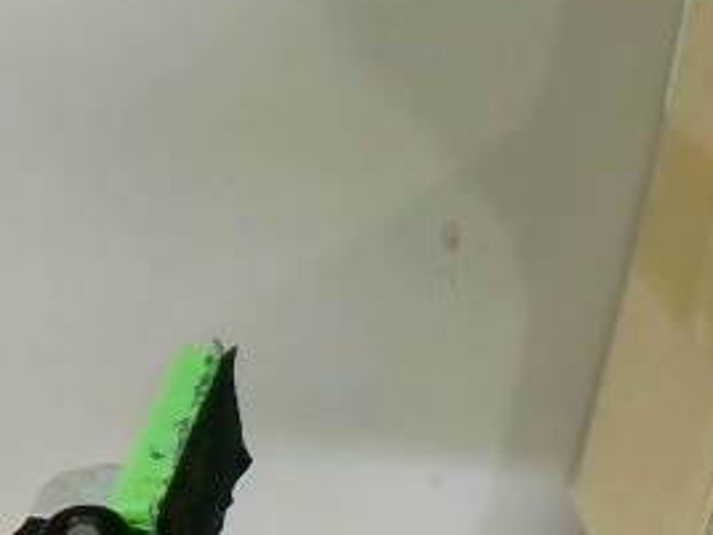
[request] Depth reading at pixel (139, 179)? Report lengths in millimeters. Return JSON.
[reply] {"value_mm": 300}
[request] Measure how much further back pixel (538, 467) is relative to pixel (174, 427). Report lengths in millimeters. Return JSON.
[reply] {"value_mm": 224}
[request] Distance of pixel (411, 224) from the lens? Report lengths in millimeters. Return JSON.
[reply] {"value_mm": 311}
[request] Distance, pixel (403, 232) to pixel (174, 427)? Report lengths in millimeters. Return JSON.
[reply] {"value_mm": 195}
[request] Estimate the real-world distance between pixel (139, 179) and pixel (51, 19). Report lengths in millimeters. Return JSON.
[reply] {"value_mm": 57}
